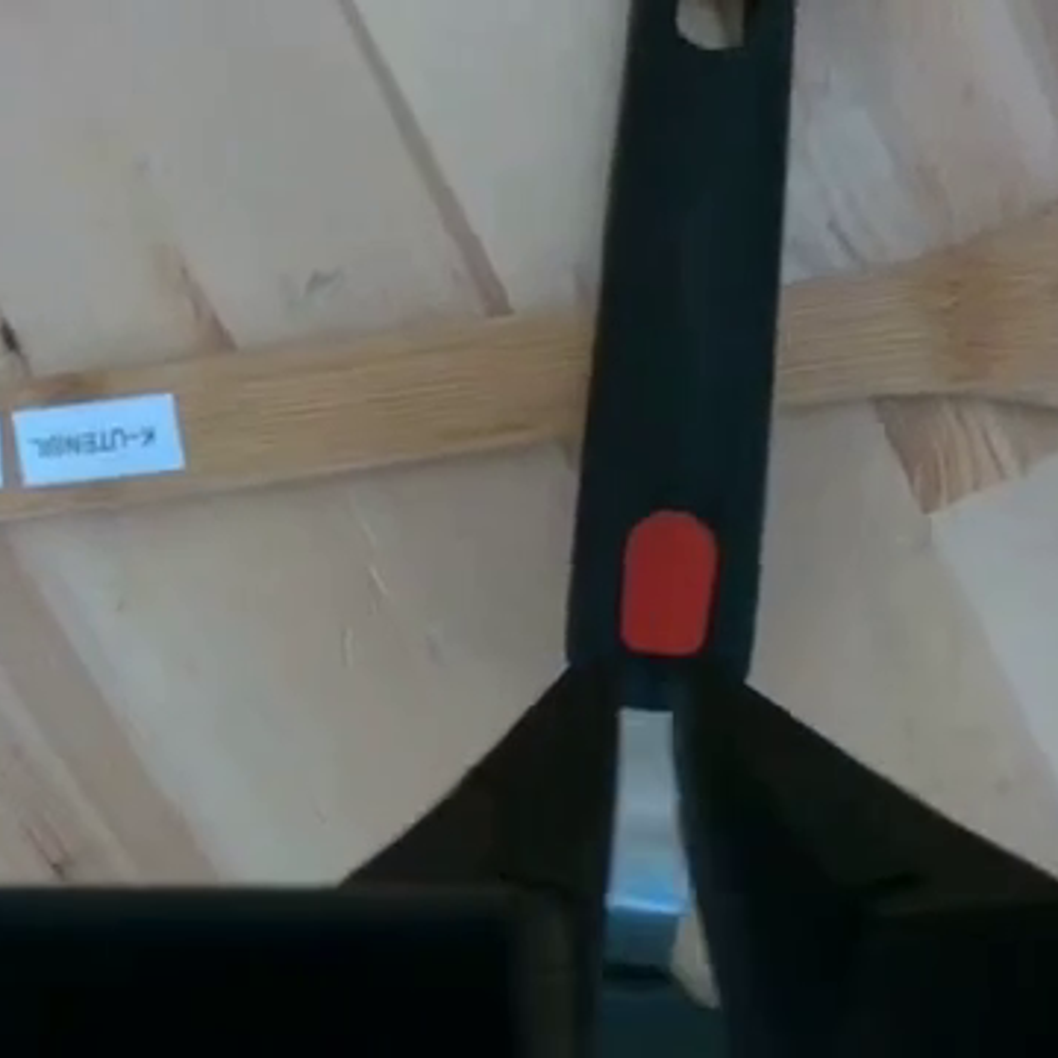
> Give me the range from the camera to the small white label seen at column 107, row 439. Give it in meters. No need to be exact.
0.15
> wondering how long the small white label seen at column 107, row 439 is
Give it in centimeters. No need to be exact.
3
